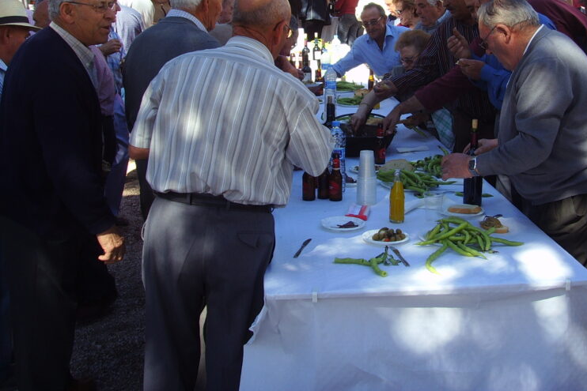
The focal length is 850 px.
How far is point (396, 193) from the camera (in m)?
3.204
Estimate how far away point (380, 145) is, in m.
3.966
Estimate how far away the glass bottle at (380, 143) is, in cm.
399.5
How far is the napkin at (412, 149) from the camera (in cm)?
431.4
